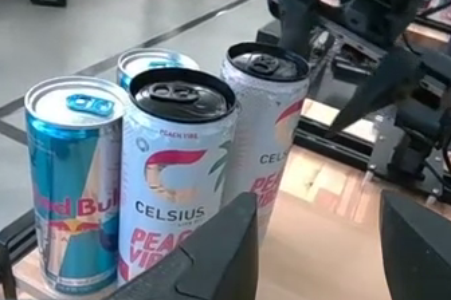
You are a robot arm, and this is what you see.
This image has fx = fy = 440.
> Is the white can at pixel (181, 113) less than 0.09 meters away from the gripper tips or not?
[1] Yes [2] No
[2]
